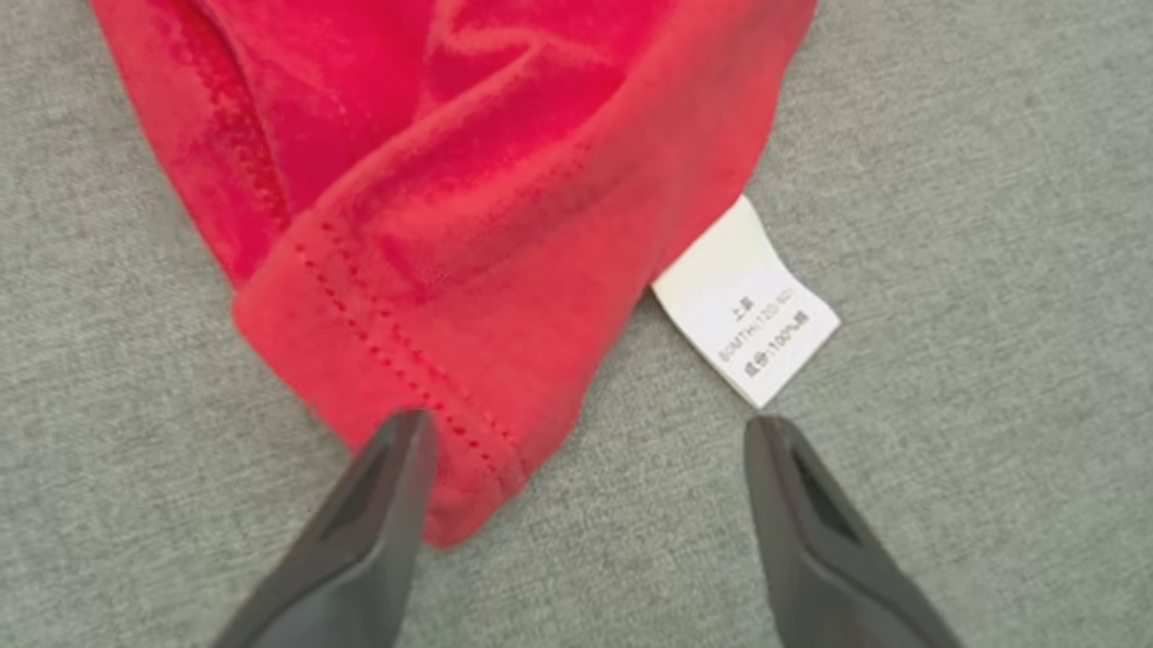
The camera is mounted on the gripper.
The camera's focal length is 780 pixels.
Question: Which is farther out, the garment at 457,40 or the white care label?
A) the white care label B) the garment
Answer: A

